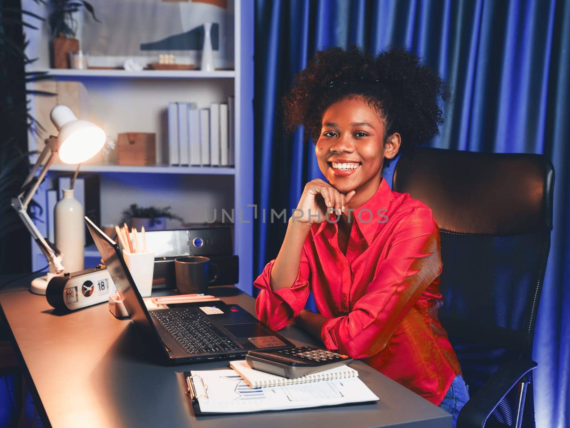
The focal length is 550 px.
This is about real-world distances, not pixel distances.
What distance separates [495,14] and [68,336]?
183 centimetres

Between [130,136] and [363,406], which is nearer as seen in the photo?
[363,406]

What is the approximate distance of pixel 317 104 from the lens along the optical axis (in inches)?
61.3

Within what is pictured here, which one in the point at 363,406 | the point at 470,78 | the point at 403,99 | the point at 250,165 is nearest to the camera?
the point at 363,406

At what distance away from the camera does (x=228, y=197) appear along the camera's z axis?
2.57 meters

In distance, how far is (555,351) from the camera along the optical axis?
2.07 meters

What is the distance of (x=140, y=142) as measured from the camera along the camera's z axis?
7.60ft

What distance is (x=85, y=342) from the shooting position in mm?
1095

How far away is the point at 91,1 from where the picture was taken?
2.43 meters

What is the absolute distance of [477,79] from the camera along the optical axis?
2.07 metres

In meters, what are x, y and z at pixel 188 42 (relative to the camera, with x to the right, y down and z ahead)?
(-0.43, -0.76, 2.43)

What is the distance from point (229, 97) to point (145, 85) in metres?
0.49

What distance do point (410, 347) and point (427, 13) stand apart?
1.39m

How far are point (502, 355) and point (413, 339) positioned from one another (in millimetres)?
268

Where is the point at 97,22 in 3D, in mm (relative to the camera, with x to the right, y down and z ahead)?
(-831, -846, 2445)

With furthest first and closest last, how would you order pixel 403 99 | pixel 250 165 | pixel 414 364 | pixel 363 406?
pixel 250 165
pixel 403 99
pixel 414 364
pixel 363 406

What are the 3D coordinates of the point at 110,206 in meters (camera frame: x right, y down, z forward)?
(-0.81, -0.03, 2.58)

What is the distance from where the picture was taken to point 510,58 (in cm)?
201

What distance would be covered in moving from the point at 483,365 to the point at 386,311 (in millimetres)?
393

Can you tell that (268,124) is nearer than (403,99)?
No

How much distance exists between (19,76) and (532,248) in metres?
2.03

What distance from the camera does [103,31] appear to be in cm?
245
